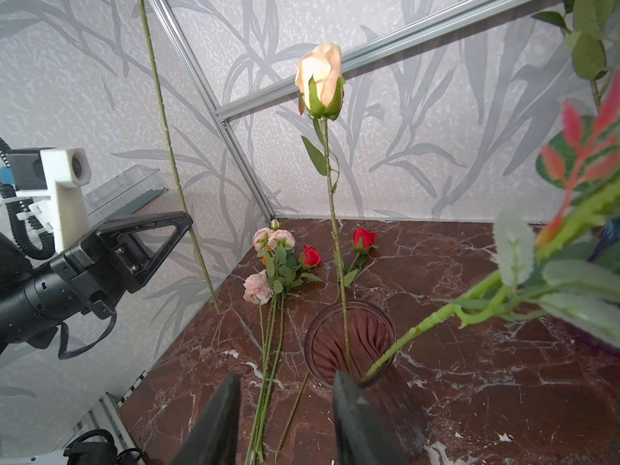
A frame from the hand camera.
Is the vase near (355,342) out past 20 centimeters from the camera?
Yes.
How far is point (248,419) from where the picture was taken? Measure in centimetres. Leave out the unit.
47.2
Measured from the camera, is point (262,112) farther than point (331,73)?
Yes.
